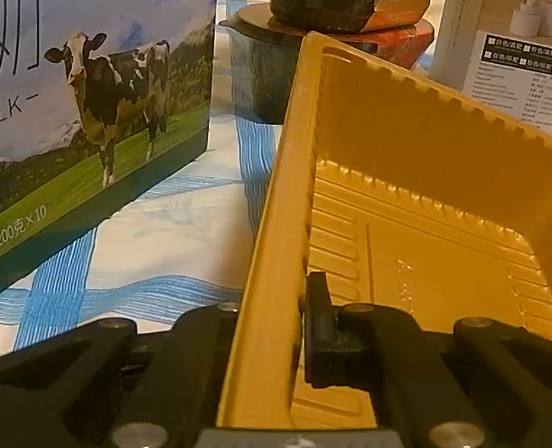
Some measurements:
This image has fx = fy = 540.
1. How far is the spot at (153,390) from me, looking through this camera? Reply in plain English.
That's 0.074 m.
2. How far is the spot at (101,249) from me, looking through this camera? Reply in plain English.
That's 0.279 m.
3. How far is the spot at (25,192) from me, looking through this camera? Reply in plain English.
That's 0.235 m.
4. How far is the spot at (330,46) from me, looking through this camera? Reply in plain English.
That's 0.289 m.
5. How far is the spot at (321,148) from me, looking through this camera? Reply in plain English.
That's 0.317 m.
